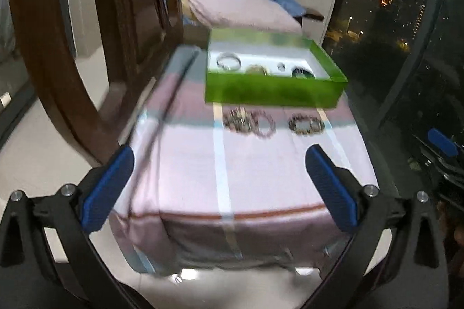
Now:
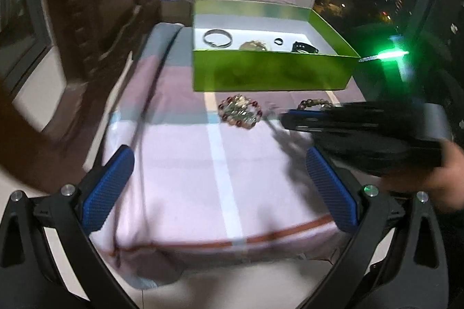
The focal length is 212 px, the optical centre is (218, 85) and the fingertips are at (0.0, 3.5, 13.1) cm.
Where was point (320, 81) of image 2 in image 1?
[312, 101]
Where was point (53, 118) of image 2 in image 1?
[101, 109]
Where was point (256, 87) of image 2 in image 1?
[256, 102]
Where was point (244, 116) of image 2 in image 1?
[242, 124]
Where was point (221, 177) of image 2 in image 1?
[219, 168]
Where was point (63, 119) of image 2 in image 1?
[109, 110]
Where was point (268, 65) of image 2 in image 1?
[268, 86]
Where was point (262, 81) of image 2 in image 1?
[261, 98]
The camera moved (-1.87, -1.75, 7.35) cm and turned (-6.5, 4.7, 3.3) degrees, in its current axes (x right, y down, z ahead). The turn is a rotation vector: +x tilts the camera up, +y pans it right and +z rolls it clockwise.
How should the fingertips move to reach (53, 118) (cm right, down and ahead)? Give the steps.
Same point in image 1: (101, 109)
Lens distortion: too large to triangulate
Depth by eye ≈ 13.1 cm
Right of the camera ≈ -13.3 cm
Down from the camera ≈ 2.7 cm
Offset = (right, down, depth) − fingertips = (-13.3, 2.7, 13.1) − (0.0, 3.5, 13.1) = (-13.3, -0.8, 0.0) cm
Would closing now pinch that exact spot? no
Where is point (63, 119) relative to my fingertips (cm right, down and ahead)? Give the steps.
Same point in image 1: (109, 110)
Lens distortion: too large to triangulate
Depth by eye ≈ 13.2 cm
Right of the camera ≈ -12.2 cm
Down from the camera ≈ 2.7 cm
Offset = (right, down, depth) − fingertips = (-12.2, 2.7, 13.2) − (0.0, 3.5, 13.1) = (-12.2, -0.8, 0.1) cm
Would closing now pinch that exact spot? no
